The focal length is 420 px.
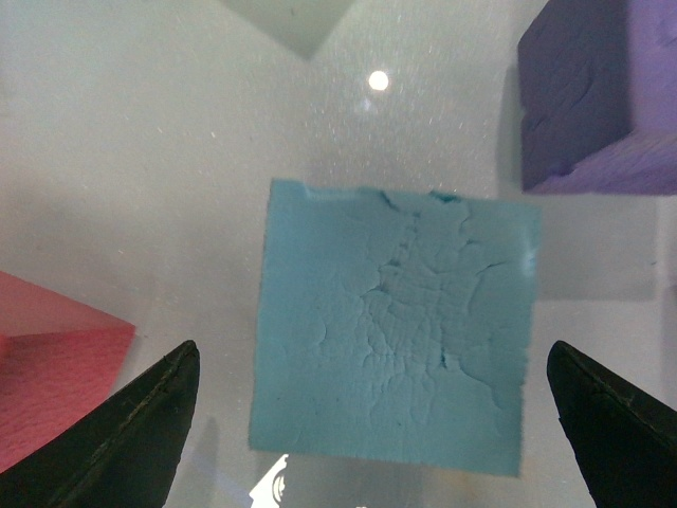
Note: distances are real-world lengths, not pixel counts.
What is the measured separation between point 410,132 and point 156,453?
12.8 cm

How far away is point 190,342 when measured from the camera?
0.10m

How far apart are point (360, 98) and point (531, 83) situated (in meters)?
0.06

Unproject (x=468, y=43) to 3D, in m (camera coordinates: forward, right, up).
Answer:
(0.156, 0.048, 0.081)

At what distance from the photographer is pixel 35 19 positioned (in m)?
0.15

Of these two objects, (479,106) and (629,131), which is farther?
(479,106)

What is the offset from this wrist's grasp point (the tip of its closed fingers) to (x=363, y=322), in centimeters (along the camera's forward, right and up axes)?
(-1.2, -0.3, 0.9)

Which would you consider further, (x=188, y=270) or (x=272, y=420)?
(x=188, y=270)

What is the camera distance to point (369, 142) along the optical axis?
154 mm

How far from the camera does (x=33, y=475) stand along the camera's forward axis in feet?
0.20

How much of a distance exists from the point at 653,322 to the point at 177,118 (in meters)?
0.19

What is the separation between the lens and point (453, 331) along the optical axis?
0.289 feet

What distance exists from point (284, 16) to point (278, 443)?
0.478 feet

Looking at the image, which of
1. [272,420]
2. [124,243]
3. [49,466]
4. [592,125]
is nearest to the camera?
[49,466]

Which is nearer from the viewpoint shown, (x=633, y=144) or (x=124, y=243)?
(x=633, y=144)

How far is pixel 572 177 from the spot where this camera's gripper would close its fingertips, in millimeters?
84

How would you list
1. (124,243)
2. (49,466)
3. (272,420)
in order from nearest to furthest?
(49,466), (272,420), (124,243)

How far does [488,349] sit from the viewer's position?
87mm

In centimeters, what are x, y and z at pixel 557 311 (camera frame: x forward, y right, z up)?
(15.1, 7.9, -1.9)

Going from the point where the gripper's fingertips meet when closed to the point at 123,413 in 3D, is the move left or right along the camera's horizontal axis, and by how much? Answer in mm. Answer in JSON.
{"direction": "left", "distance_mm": 46}

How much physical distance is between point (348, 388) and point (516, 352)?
0.04m

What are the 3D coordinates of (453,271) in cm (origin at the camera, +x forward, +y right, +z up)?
(8.9, 2.4, -0.3)

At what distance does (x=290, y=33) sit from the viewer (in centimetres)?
15.5

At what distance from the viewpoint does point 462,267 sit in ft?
0.29

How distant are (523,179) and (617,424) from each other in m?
0.09

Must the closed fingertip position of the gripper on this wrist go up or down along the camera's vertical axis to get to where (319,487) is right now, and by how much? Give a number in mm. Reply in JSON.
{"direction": "down", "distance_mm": 57}

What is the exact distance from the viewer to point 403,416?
87 millimetres
